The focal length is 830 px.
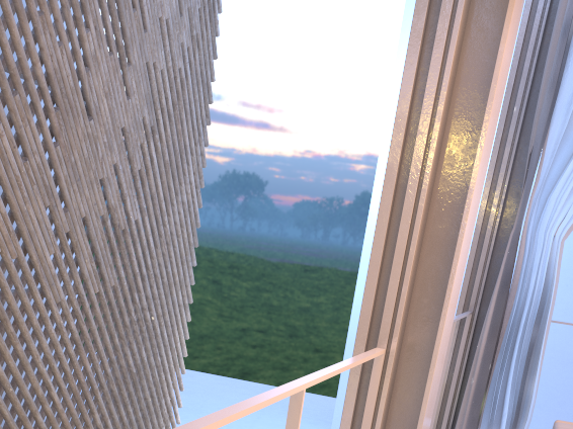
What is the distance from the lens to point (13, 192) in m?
3.29

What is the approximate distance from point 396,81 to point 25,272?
701cm

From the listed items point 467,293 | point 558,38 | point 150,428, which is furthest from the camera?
point 150,428

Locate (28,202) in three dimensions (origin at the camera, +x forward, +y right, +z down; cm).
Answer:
(338, -95, -5)

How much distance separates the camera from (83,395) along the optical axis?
4.14m

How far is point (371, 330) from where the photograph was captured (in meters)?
1.66

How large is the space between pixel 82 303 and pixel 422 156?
2.62 meters

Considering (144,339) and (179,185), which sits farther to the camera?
(179,185)

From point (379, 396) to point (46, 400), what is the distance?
2301mm

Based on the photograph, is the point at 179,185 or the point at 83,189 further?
the point at 179,185

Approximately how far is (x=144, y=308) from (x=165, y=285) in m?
0.36

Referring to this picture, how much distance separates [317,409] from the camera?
11349 mm

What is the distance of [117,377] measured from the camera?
4430 millimetres

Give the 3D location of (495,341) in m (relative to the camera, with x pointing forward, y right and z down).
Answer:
(3.26, 0.78, 0.44)

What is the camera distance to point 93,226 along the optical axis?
4027 mm

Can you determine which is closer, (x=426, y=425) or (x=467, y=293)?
(x=426, y=425)

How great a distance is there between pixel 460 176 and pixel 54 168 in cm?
229

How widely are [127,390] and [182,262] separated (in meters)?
0.97

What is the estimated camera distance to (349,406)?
1.64 metres

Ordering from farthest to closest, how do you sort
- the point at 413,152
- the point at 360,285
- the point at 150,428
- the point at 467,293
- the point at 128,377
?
the point at 360,285, the point at 150,428, the point at 128,377, the point at 467,293, the point at 413,152

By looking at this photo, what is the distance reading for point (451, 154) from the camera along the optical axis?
5.56ft

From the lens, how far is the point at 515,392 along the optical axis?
11.0ft

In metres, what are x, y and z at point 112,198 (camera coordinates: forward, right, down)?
(4.20, -0.79, -0.07)
